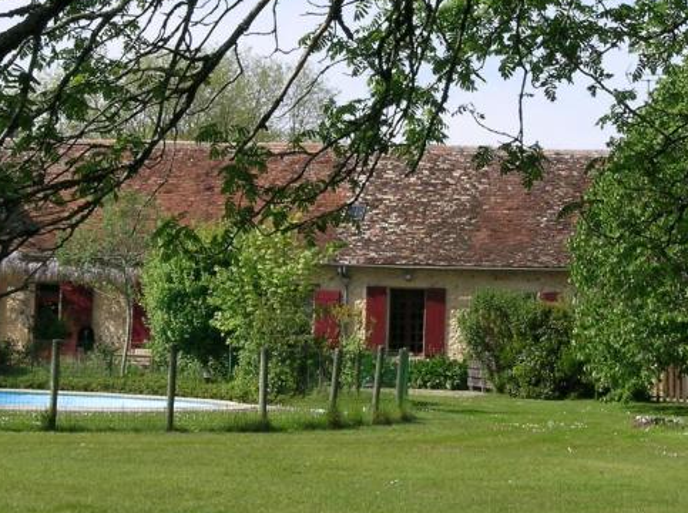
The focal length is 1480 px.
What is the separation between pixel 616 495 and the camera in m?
15.2

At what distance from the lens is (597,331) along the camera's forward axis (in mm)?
30167

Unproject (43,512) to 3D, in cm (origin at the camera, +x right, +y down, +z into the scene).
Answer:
(-260, 221, 1291)

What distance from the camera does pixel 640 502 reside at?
575 inches

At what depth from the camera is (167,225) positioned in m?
7.80

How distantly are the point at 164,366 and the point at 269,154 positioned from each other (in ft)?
79.9

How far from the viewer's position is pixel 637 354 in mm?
29351

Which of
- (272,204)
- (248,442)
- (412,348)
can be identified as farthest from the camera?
(412,348)

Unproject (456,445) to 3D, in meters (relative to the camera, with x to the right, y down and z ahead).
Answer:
(1.58, 2.65, 20.95)

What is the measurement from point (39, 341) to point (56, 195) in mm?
29507

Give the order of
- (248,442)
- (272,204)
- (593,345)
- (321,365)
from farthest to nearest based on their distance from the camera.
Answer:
(593,345)
(321,365)
(248,442)
(272,204)

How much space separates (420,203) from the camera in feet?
133

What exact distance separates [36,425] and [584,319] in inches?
528

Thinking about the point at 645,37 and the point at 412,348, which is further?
the point at 412,348

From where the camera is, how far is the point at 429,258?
38363 mm

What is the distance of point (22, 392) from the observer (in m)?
25.2

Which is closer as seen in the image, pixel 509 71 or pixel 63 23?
pixel 63 23

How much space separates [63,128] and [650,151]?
11.0 ft

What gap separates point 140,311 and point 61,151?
31.5 meters

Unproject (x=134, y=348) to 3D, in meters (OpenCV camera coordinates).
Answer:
(-5.34, 2.34, 37.88)

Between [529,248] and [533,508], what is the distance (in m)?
24.7

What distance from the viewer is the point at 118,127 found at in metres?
7.09

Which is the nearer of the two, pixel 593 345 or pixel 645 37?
pixel 645 37
